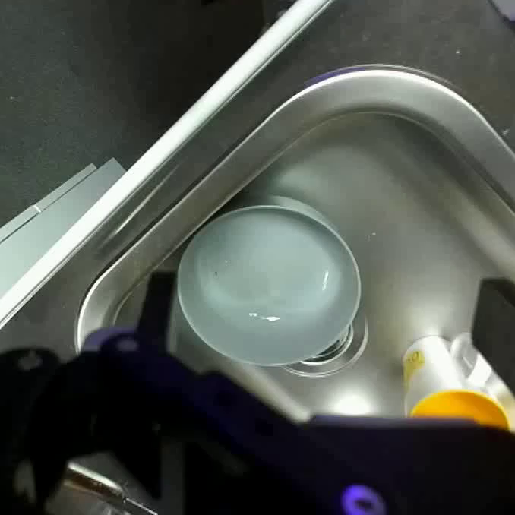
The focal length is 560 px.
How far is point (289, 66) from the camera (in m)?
0.39
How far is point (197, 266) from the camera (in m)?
0.59
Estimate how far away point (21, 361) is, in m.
0.11
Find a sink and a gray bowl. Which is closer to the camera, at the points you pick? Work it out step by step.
Sink: pixel (405, 184), depth ≈ 55.2 cm
Gray bowl: pixel (269, 288), depth ≈ 61.1 cm
Depths: 55.2 < 61.1
Answer: sink
